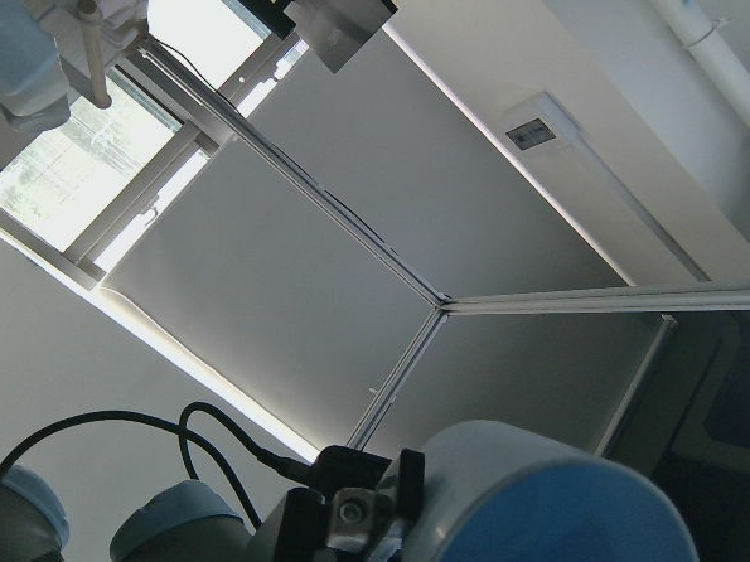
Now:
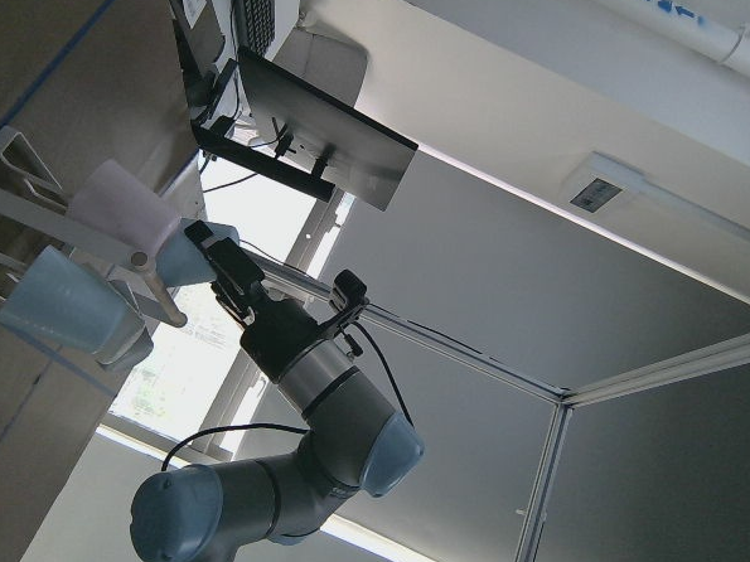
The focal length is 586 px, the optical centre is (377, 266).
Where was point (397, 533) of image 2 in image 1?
[249, 387]
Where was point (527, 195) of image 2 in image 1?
[468, 113]
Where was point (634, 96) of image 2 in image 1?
[601, 49]
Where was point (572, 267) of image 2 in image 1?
[485, 195]
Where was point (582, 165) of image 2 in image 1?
[530, 101]
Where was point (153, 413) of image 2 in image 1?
[27, 209]
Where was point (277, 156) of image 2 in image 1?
out of view
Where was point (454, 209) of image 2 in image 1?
[396, 102]
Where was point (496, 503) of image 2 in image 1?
[347, 383]
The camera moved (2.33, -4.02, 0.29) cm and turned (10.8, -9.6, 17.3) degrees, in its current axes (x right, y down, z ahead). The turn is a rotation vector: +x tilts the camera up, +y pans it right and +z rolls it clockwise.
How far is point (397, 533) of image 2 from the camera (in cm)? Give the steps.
Match in image 1: (249, 387)
Lens distortion: small
Corrected for the turn = (249, 387) rotated by (-10.8, 9.6, -17.3) degrees = (404, 524)
Shift in y = 524 - 533 = -9 px, too small to triangulate
Depth by eye ~ 227.2 cm
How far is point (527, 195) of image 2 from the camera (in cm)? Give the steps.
Match in image 1: (468, 113)
Lens distortion: small
Corrected for the turn = (468, 113) rotated by (-10.8, 9.6, -17.3) degrees = (532, 188)
Shift in y = 188 - 195 = -7 px, too small to triangulate
Depth by eye ~ 287.7 cm
